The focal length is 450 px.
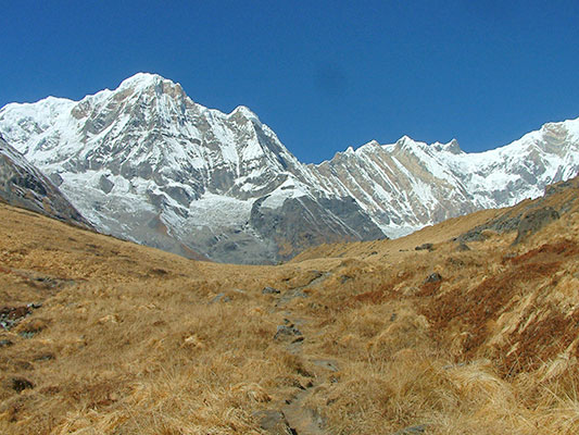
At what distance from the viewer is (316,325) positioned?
1683 cm

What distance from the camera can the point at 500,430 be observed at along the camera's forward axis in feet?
16.7

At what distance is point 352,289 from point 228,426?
17447 mm

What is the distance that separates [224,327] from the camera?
14.1 m

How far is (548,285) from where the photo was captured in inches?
373

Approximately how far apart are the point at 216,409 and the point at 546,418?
408cm

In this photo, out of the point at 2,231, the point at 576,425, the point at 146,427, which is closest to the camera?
the point at 576,425

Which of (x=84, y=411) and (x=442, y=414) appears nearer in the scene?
(x=442, y=414)

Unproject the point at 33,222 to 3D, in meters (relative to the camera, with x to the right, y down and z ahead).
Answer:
(-30.37, 0.59, 53.69)

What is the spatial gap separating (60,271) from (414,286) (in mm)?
31114

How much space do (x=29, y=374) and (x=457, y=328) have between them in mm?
10587

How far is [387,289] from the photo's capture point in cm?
1942

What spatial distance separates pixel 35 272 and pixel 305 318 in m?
23.3

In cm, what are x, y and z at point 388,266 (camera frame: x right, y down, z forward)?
(606, 303, 2773)

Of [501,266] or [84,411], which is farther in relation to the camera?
[501,266]

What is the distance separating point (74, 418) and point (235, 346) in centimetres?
567

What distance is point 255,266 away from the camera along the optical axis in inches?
2462

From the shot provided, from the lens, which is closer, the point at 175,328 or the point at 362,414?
the point at 362,414

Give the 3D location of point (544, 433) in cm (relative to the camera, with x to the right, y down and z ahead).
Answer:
(281, 238, 498)

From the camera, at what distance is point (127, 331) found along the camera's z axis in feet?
52.1

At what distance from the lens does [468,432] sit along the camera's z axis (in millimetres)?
5016

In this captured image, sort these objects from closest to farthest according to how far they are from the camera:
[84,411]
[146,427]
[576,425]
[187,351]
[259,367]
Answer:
[576,425], [146,427], [84,411], [259,367], [187,351]

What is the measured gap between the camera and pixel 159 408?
6279 mm
